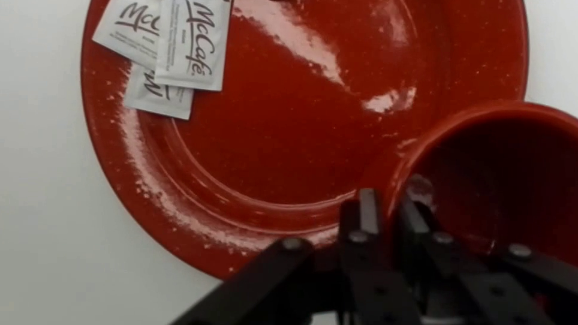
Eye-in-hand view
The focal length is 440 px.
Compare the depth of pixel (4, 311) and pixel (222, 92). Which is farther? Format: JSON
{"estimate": "pixel (4, 311)"}
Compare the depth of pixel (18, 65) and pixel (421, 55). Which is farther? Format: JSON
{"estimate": "pixel (18, 65)"}
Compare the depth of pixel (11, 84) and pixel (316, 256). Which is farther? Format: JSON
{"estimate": "pixel (11, 84)"}
